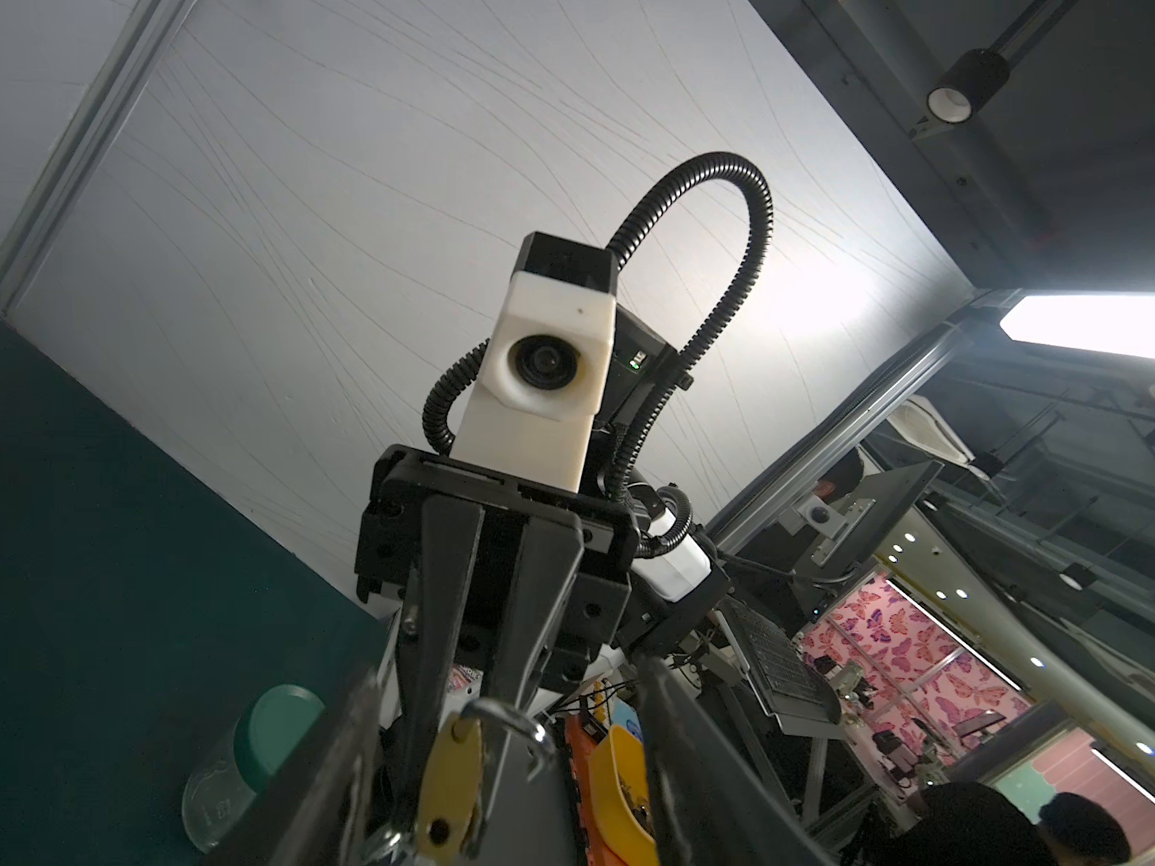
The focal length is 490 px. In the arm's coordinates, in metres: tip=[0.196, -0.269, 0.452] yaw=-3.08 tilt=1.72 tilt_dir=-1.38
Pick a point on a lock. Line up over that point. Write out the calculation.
Lock: pixel (451, 792)
Going straight down, the gripper lands: below the image
Error right in the image ≈ 0.008 m
Error up in the image ≈ 0.003 m
Image right, in the arm's axes = (cos(yaw), sin(yaw)) = (cos(-3.08), sin(-3.08)) = (-0.998, -0.062)
Image up, in the arm's axes = (-sin(yaw), cos(yaw)) = (0.062, -0.998)
Move = error right × image right + error up × image up = 0.008 × (-0.998, -0.062) + 0.003 × (0.062, -0.998) = (-0.008, -0.003) m
Goal = tip + move = (0.196, -0.269) + (-0.008, -0.003) = (0.188, -0.272) m
Length of the move = √((-0.008)² + (-0.003)²) = 0.009 m
Already lined up (within 0.02 m)? 0.009 < 0.02, so yes
